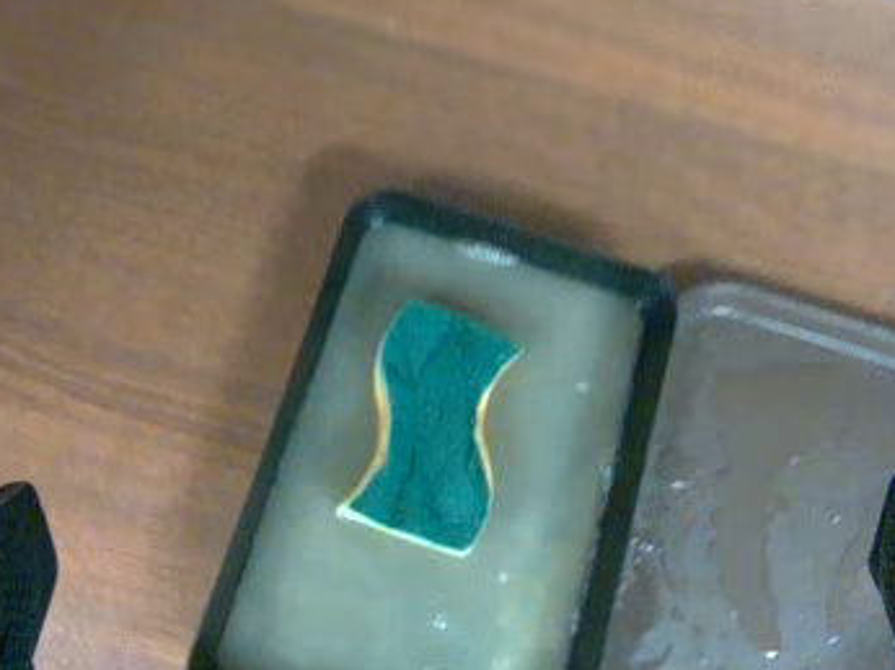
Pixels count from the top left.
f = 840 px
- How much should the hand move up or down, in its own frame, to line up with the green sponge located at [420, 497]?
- down by 0.233m
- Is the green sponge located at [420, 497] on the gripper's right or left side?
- left
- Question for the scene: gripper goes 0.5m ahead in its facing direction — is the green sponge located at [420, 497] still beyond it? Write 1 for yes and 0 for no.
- 0
